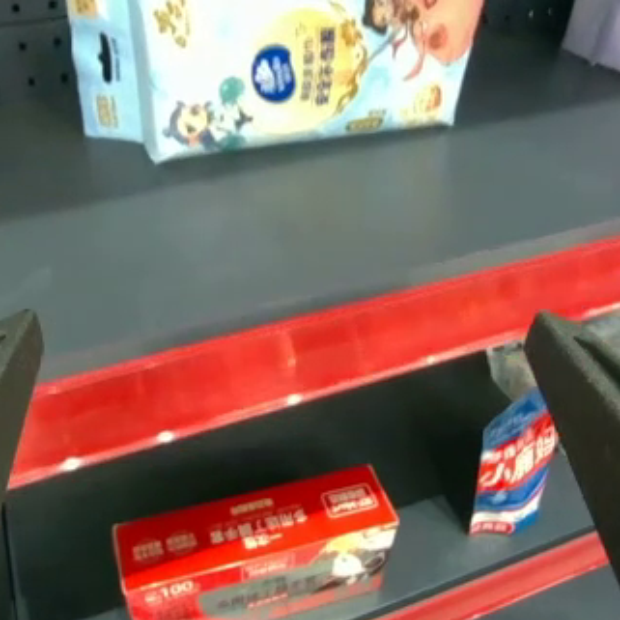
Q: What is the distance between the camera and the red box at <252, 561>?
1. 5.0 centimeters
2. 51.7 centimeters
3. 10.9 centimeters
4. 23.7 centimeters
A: 2
